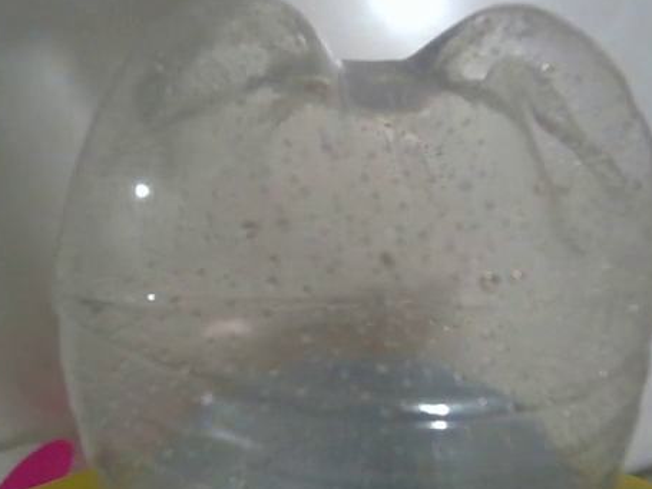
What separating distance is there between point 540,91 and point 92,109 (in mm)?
274

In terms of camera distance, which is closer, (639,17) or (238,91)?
(639,17)

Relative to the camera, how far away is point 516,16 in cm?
31.6

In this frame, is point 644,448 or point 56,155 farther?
point 644,448

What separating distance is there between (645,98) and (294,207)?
0.250m

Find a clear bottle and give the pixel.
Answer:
(366, 331)

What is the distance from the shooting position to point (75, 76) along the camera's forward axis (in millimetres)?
322

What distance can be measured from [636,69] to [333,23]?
0.610ft

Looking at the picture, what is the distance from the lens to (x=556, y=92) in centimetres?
35.3

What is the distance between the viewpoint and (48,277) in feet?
1.296

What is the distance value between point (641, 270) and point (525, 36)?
20.4 centimetres

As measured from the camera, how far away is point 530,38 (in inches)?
12.84

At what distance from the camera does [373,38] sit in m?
0.317

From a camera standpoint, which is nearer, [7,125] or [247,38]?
[7,125]

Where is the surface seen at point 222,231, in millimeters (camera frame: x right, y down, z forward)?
(-80, -10, 446)

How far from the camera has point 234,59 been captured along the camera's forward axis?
433 millimetres

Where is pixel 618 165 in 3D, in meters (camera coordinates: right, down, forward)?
(0.201, -0.054, 0.379)

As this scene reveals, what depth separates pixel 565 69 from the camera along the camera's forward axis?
0.339 m
